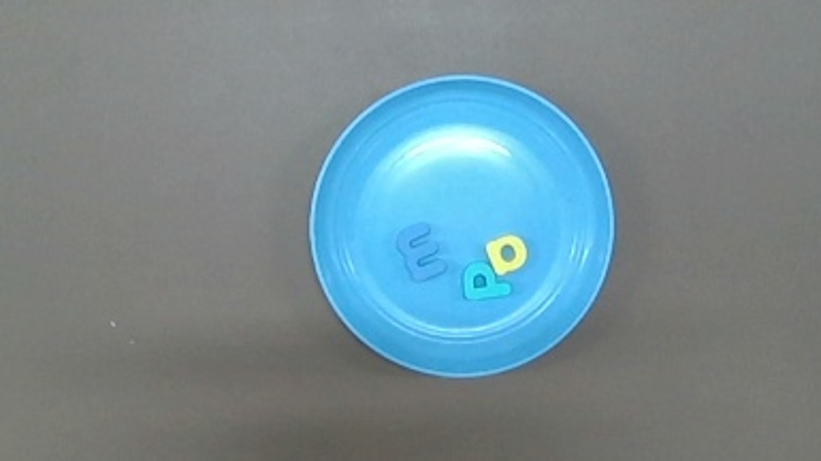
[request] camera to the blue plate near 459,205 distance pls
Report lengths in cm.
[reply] approximately 55.4 cm
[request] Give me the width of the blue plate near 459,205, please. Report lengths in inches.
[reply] approximately 7.7 in
